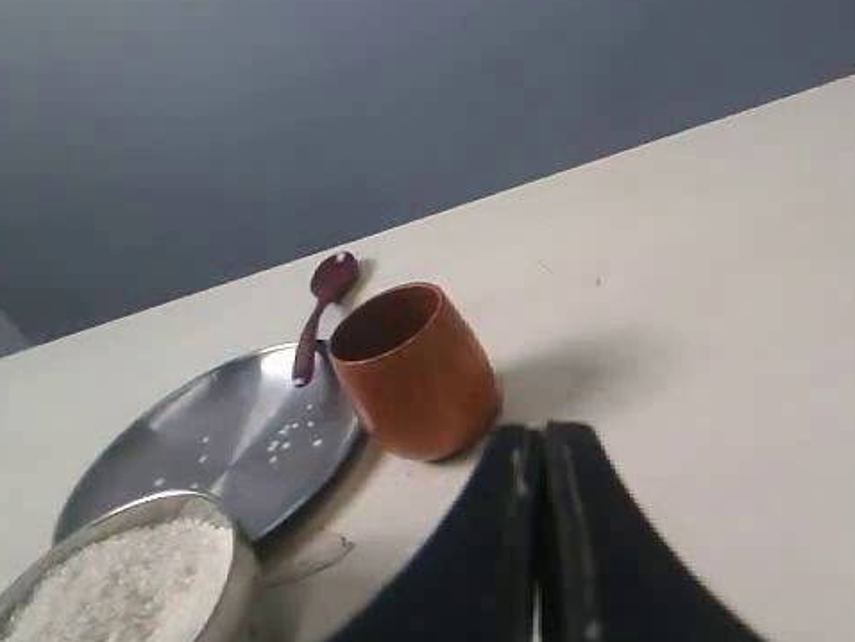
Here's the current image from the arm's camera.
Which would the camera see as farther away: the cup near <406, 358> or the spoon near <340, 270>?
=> It would be the spoon.
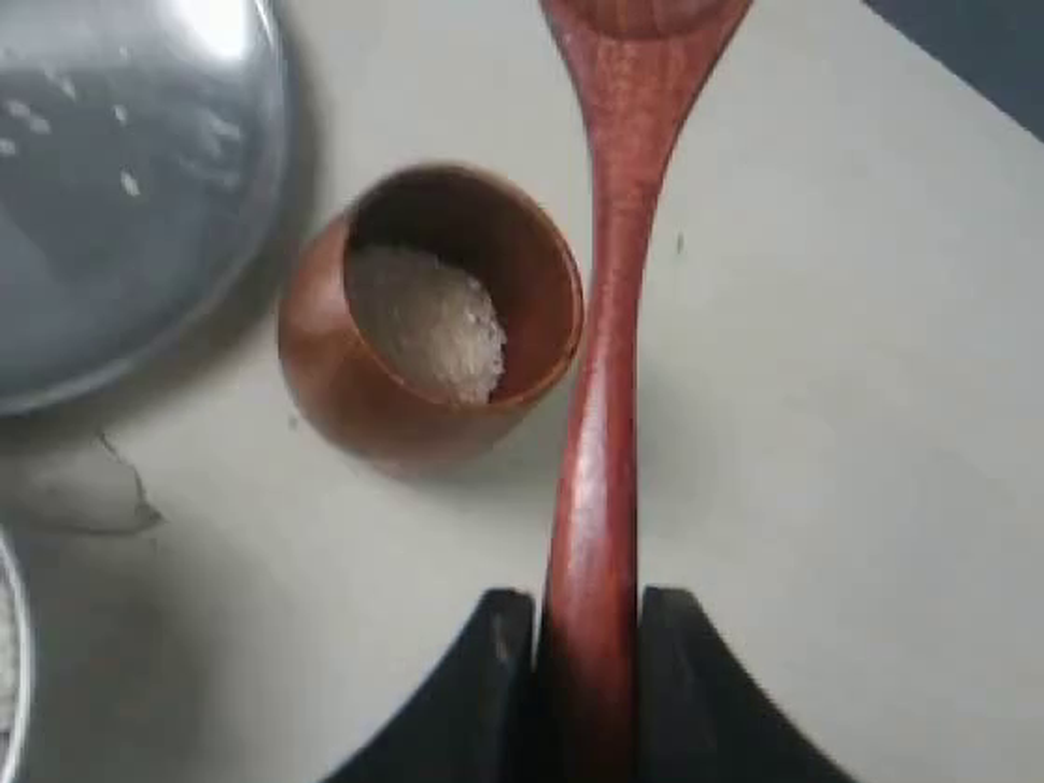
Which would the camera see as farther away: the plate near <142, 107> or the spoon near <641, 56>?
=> It would be the plate.
